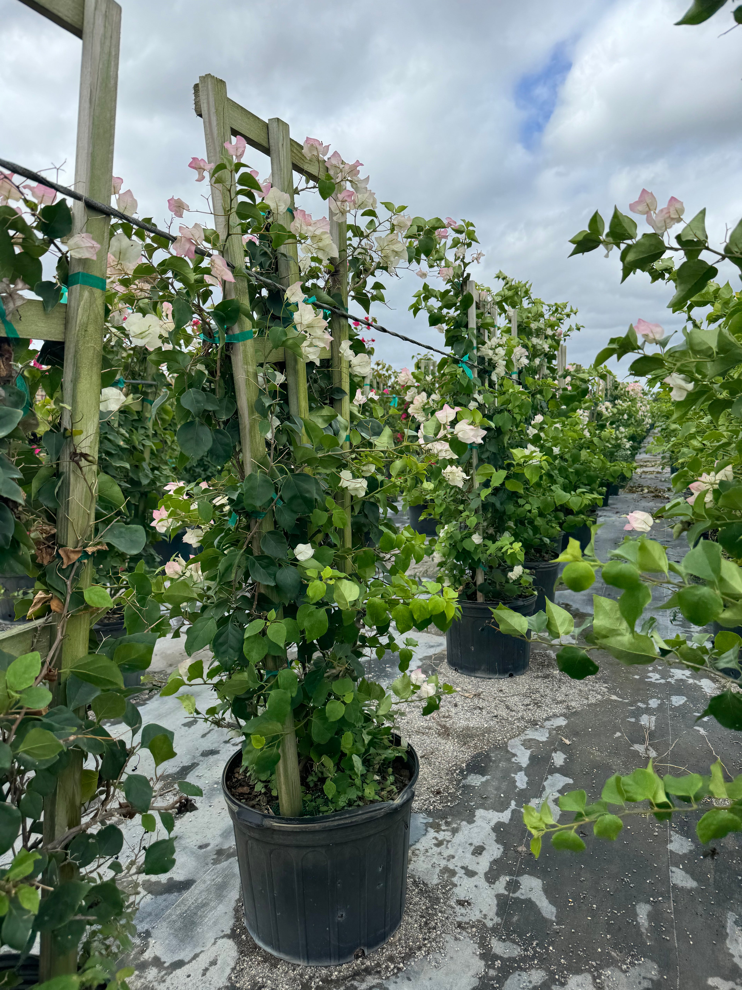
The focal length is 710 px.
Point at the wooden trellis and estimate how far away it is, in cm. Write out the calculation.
Position in the image: (289, 273)
Opposite edges: (222, 79), (344, 543)
Size in the image = √((344 − 222)² + (543 − 79)²) = 480 px
Physical size ≈ 96.6 cm
Depth = focal length × physical size ÷ size in the image = 710 × 96.6 ÷ 480 = 142.9 cm
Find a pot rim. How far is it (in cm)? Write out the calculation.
Position in the image: (319, 820)
Opposite edges: (231, 812), (413, 796)
Size in the image = √((413 − 231)² + (812 − 796)²) = 183 px
Physical size ≈ 38.3 cm
Depth = focal length × physical size ÷ size in the image = 710 × 38.3 ÷ 183 = 148.6 cm
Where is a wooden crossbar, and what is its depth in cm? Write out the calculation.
Position in the image: (261, 136)
Opposite edges: (193, 92), (323, 175)
Size in the image = √((323 − 193)² + (175 − 92)²) = 154 px
Physical size ≈ 32.2 cm
Depth = focal length × physical size ÷ size in the image = 710 × 32.2 ÷ 154 = 148.5 cm
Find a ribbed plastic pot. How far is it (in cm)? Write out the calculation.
Position in the image: (324, 876)
Opposite edges: (243, 904), (408, 848)
Size in the image = √((408 − 243)² + (904 − 848)²) = 174 px
Physical size ≈ 37.6 cm
Depth = focal length × physical size ÷ size in the image = 710 × 37.6 ÷ 174 = 153.4 cm
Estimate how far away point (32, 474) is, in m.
1.08
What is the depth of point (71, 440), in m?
1.09
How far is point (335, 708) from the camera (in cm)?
149.6
